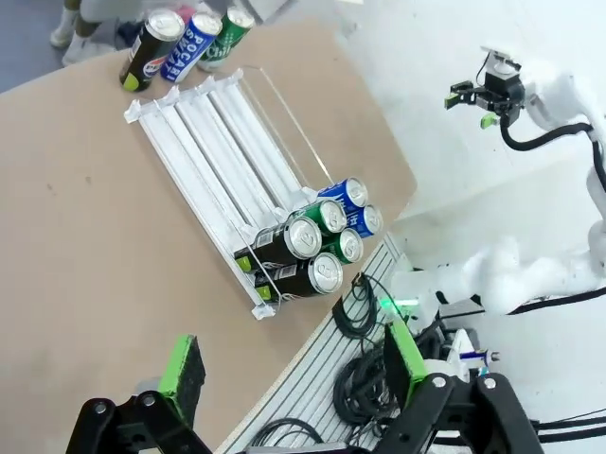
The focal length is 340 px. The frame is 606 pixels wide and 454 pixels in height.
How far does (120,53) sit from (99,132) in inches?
6.30

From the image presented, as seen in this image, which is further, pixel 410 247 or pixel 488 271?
pixel 410 247

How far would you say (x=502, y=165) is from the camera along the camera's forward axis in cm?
164.6

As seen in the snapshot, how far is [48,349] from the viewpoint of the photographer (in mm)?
313

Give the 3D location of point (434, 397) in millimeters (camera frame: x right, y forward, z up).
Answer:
(42, 92, -52)

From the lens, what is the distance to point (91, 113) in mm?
413

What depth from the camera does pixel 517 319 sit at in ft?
6.595

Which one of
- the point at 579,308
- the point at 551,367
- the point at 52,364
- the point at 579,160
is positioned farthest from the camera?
the point at 551,367

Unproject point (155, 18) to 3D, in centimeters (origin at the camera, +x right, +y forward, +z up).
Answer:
(-18.9, 36.1, 27.8)

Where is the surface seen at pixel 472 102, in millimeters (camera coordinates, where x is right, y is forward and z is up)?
(346, 595, 256)

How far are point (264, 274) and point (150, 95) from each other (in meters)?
0.341

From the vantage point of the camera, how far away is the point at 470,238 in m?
1.970

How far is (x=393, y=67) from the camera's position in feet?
5.685

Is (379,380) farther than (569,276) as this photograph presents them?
Yes

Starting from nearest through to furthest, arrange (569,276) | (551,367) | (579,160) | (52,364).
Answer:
1. (52,364)
2. (569,276)
3. (579,160)
4. (551,367)

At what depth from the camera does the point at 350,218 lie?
21.99 inches

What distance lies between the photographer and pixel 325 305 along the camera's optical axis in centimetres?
63.1

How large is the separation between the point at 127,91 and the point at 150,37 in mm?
122

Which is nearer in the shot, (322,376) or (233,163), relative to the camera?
(233,163)

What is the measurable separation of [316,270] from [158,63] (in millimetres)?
370

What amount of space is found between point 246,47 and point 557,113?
681 millimetres

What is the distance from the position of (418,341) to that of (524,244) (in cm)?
126.0

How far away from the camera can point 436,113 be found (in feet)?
5.679
